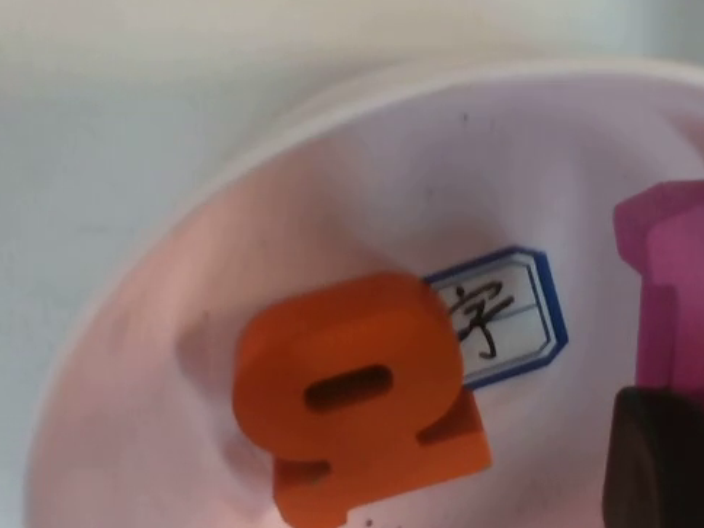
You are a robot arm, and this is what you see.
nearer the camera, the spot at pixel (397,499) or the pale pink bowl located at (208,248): The pale pink bowl located at (208,248).
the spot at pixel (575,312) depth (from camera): 14 cm.
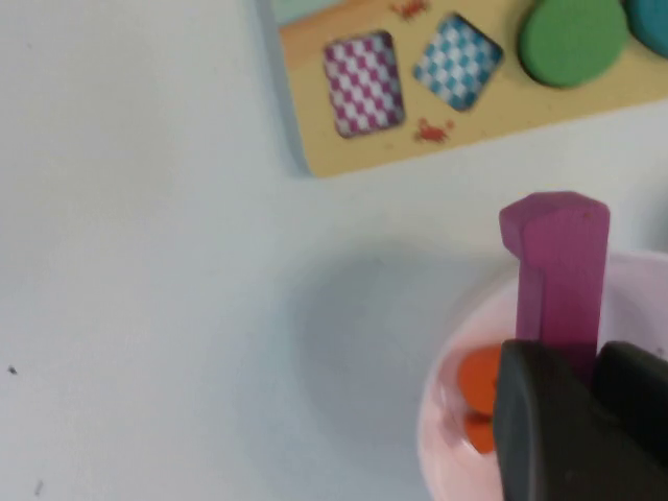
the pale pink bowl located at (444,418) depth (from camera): 24 cm.
